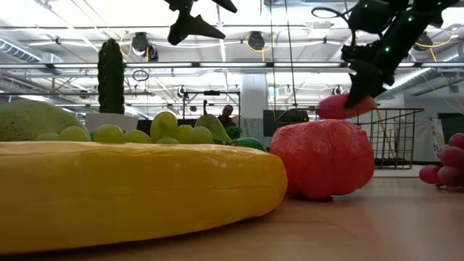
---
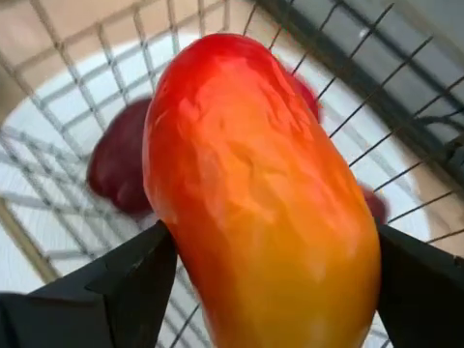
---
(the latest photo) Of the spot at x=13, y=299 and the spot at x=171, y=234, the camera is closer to the spot at x=13, y=299.
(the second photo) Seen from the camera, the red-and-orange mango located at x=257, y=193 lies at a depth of 72 millimeters.
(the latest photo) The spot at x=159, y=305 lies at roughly 86 millimeters from the camera.
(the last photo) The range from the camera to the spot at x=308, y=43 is 307 millimeters.
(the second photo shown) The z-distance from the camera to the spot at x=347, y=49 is 303 millimeters.
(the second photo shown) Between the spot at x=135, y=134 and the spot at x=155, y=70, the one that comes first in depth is the spot at x=135, y=134.
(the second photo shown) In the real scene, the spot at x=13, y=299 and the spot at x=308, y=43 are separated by 322 millimeters, point to point.
